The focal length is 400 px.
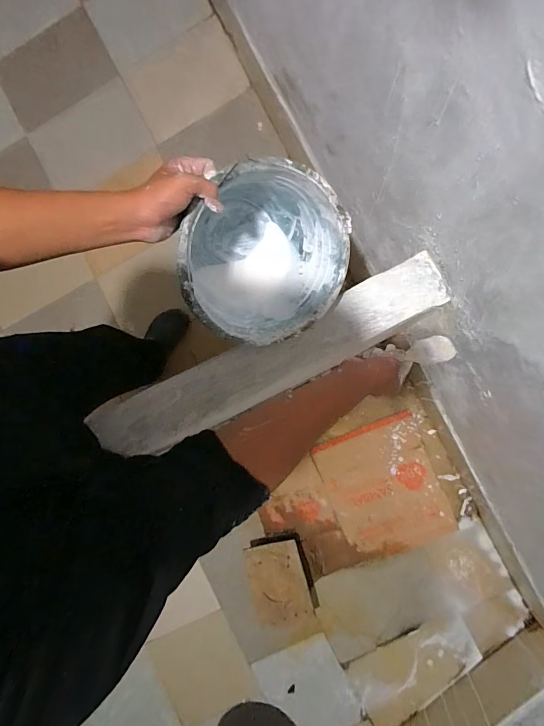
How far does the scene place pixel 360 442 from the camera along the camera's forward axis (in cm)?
130.2

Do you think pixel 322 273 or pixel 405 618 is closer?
pixel 322 273

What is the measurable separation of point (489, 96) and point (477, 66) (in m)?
0.030

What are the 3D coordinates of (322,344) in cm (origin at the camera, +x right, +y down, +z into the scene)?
(8.7, -3.2, 69.8)

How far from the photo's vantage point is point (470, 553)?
1675 millimetres

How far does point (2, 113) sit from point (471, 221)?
1.867m

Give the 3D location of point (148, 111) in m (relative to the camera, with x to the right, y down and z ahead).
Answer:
(-0.485, -0.990, 1.590)

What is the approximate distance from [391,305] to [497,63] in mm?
375

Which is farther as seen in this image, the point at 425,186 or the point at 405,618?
the point at 405,618

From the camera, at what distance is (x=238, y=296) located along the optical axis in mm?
697

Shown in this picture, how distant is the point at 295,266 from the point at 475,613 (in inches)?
50.21

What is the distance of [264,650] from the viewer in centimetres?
142.1

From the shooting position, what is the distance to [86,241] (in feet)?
1.523

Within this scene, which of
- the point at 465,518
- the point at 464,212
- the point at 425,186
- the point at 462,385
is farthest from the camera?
the point at 465,518

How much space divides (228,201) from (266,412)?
369 mm

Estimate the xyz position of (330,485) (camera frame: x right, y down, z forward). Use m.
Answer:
(0.190, 0.401, 1.320)

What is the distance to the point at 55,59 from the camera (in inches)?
62.21

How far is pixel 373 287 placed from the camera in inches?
27.29

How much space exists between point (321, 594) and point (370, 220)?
4.009ft

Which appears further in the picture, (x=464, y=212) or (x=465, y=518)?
(x=465, y=518)

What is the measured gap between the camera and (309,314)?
2.090 ft

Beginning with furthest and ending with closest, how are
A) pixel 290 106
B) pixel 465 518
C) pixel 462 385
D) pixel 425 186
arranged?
pixel 465 518, pixel 290 106, pixel 462 385, pixel 425 186

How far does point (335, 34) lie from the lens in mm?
638
